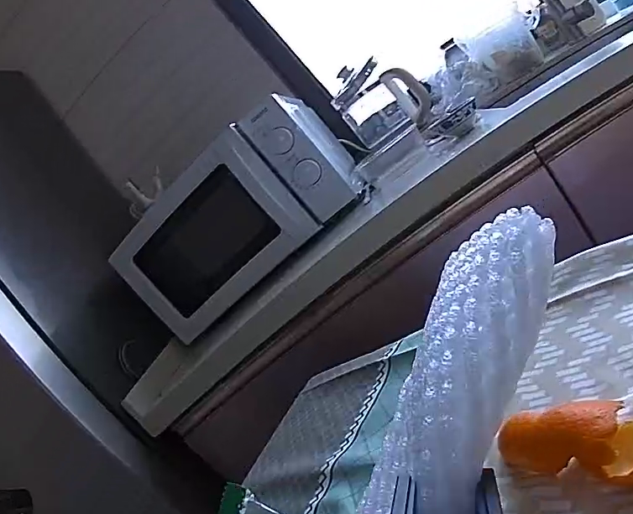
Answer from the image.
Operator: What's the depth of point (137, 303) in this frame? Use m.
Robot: Roughly 1.083 metres.
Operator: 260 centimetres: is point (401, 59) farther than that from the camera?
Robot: no
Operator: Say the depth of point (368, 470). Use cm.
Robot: I'd estimate 34.2 centimetres.
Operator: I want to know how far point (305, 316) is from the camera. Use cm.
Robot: That's 74.6 centimetres.
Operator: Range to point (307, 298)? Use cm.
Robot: Somewhere near 73.5 centimetres.
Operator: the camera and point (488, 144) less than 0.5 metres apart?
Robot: no
